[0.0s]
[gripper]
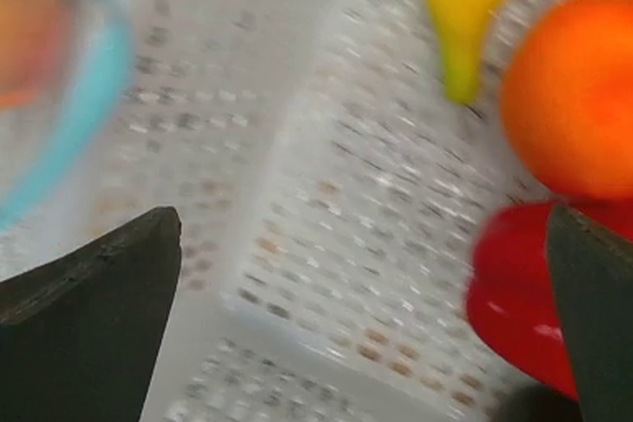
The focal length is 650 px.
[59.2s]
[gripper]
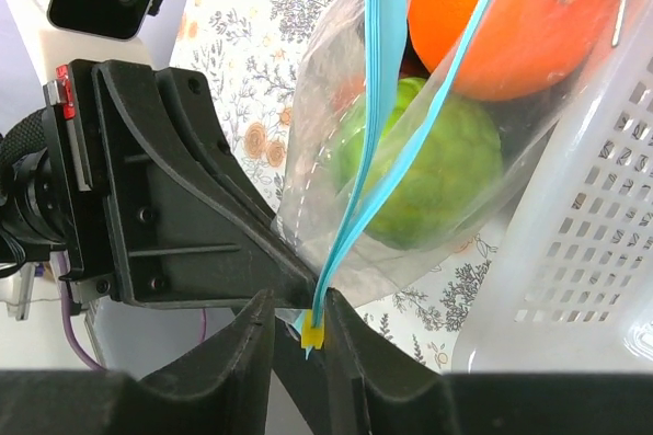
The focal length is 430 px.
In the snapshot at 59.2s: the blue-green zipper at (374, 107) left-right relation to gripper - right
